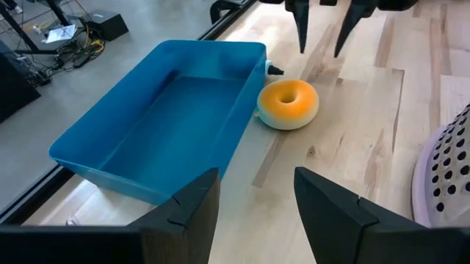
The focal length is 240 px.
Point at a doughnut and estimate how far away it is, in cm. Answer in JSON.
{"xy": [288, 98], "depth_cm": 32.1}
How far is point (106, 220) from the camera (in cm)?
26.4
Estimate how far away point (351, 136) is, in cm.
28.8
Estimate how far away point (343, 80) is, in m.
0.361
